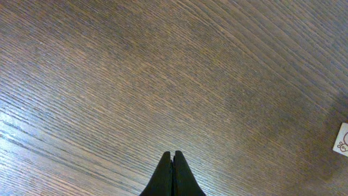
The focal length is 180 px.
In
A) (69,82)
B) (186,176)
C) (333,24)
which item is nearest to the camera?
(186,176)

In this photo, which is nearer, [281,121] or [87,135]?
[87,135]

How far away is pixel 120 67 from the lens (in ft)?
0.469

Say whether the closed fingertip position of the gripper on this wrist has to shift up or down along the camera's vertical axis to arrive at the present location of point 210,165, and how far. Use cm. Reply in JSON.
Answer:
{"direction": "down", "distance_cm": 2.9}

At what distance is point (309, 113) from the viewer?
0.172 m

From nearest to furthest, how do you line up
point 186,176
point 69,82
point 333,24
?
point 186,176
point 69,82
point 333,24

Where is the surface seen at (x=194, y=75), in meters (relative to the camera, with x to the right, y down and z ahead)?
(0.017, -0.020, 0.152)

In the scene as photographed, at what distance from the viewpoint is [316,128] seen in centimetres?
17.5

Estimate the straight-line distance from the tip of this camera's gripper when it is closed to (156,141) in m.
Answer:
0.063

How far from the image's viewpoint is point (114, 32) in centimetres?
13.9

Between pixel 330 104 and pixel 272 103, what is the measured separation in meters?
0.063

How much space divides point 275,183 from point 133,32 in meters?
0.198

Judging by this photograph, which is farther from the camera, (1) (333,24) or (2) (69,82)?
(1) (333,24)

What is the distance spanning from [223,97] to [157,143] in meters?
0.072

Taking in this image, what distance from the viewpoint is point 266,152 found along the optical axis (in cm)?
17.2

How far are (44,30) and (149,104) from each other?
9.7cm

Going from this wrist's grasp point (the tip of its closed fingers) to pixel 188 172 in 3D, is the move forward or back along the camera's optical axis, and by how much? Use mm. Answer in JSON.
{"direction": "back", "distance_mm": 24}

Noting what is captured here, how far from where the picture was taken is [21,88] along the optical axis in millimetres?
136

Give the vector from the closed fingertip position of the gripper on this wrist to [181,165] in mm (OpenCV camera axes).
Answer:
(4, -5, -19)

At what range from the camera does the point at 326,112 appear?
0.174 metres

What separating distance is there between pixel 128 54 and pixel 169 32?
3.8cm

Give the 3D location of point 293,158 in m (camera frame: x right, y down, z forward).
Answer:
(0.120, 0.061, 0.177)

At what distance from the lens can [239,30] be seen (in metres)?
0.151

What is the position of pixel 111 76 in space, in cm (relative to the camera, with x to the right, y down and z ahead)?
(-5.1, -1.8, 14.3)

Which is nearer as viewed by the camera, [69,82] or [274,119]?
[69,82]

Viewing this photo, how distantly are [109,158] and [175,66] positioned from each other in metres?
0.097

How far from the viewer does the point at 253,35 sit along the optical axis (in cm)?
15.4
